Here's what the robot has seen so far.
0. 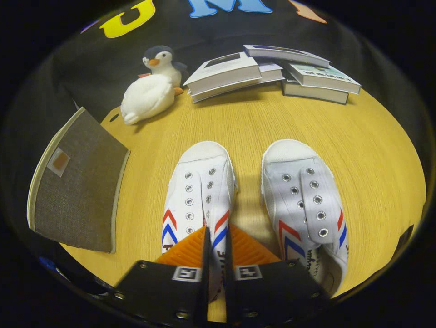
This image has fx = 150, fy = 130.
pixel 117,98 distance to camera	64.1 centimetres
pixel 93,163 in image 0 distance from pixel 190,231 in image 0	22.3 centimetres
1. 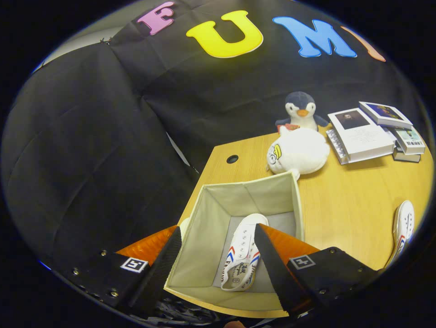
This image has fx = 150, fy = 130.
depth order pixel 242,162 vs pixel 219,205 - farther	pixel 242,162
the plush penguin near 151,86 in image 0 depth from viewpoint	30.7 centimetres
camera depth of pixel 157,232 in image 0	18.8 centimetres
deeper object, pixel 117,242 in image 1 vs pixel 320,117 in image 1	pixel 117,242 in image 1
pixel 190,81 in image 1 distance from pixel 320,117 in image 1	62.4 centimetres
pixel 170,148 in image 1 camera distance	94.2 centimetres
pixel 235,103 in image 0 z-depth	30.4 centimetres
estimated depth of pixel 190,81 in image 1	65.0 centimetres
